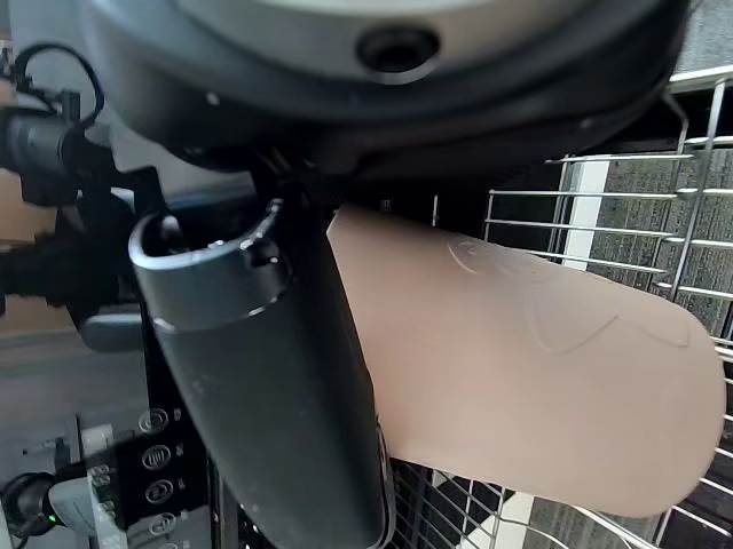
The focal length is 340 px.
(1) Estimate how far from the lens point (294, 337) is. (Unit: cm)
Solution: That's 5.4 cm.
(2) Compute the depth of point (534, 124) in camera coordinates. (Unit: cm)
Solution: Estimated at 5.2 cm.
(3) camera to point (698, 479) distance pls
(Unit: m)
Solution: About 0.105 m from the camera.
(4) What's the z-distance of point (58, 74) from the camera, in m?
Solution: About 0.141 m.
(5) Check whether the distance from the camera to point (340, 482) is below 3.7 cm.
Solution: no
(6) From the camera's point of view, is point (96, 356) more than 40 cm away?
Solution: no
